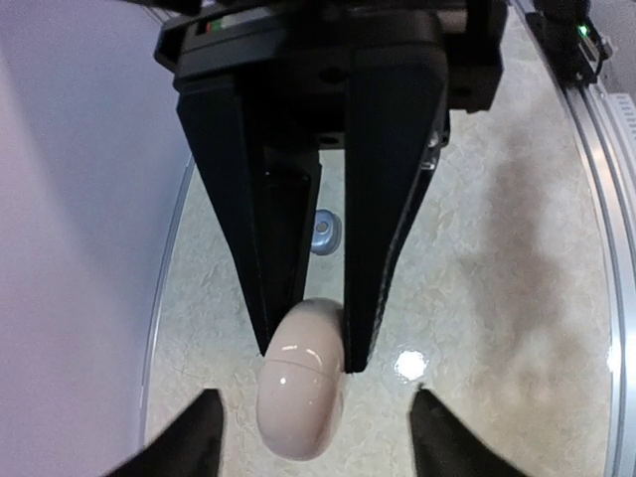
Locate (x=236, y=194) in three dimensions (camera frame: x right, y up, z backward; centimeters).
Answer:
(-2.0, 1.0, -8.4)

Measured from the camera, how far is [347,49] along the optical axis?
2.67 inches

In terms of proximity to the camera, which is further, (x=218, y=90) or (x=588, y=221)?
(x=588, y=221)

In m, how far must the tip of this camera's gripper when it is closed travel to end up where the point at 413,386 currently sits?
0.31

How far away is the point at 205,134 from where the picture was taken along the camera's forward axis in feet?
0.27

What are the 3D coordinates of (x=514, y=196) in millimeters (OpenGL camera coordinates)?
(253, 48, -378)

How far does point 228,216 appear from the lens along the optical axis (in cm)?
8.7

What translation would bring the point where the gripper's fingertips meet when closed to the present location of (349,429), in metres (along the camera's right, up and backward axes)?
(0.041, -0.187, -0.274)

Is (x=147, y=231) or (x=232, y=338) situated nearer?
(x=232, y=338)

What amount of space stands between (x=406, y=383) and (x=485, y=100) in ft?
1.13

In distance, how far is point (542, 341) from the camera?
1.003ft

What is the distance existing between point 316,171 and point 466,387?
326 millimetres

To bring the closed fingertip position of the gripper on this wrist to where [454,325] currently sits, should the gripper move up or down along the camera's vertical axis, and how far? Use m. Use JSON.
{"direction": "down", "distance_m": 0.053}

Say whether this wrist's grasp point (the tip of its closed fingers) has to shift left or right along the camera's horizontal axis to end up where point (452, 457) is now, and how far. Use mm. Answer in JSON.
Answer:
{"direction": "right", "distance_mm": 34}

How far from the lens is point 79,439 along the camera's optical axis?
41.0cm

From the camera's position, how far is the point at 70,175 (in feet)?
1.54

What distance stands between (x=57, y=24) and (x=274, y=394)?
0.72 metres

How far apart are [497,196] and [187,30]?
16.06 inches

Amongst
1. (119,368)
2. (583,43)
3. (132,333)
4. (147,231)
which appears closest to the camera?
(583,43)

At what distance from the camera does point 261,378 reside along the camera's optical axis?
0.263ft

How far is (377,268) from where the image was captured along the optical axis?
0.254 ft

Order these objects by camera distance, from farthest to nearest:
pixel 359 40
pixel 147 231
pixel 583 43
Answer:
pixel 147 231, pixel 583 43, pixel 359 40

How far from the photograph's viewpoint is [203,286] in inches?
21.83

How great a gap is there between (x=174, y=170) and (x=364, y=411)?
608 millimetres

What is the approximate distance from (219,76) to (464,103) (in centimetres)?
7.9

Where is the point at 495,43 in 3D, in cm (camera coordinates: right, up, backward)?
(4.8, 5.1, -7.2)

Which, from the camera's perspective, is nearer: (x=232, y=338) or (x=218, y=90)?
(x=218, y=90)
